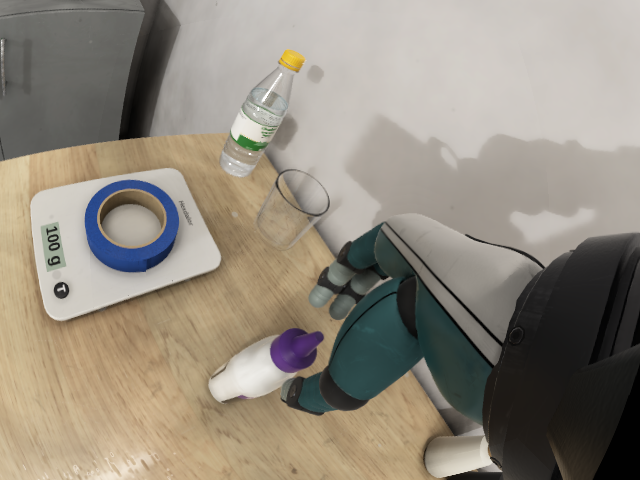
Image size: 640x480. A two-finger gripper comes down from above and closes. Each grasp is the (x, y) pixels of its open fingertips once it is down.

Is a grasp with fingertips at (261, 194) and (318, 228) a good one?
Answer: Yes

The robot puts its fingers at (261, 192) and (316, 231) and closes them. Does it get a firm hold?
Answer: Yes

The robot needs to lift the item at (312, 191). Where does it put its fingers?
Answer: [[267, 185], [319, 224]]

